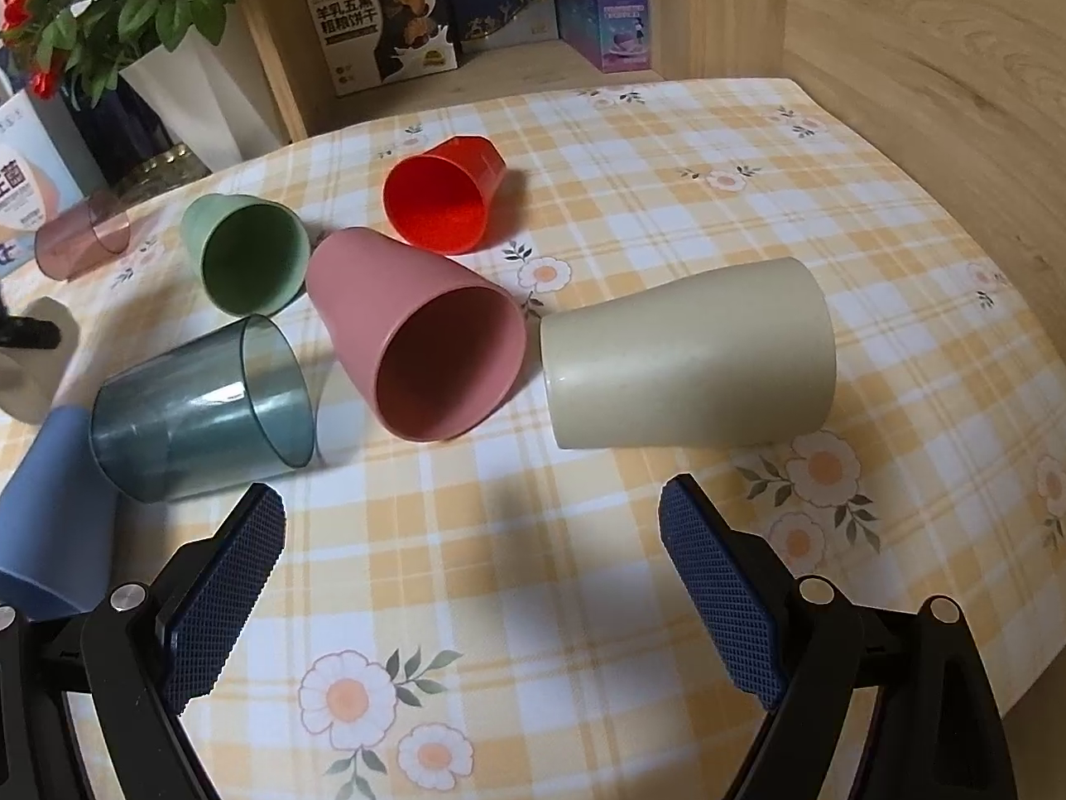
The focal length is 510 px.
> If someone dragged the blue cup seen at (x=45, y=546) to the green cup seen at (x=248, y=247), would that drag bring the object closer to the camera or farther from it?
farther
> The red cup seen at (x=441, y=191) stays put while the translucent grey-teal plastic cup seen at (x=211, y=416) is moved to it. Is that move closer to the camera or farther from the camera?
farther
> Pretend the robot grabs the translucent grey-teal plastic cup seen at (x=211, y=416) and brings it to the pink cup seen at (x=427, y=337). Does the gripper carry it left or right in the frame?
right
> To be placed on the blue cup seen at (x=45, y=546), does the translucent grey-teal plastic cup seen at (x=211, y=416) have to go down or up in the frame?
down
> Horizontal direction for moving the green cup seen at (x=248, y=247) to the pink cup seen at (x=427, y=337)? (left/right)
right
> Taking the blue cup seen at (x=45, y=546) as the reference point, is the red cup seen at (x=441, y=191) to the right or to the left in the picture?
right
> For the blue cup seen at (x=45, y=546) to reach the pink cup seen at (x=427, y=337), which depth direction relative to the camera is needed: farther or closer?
farther
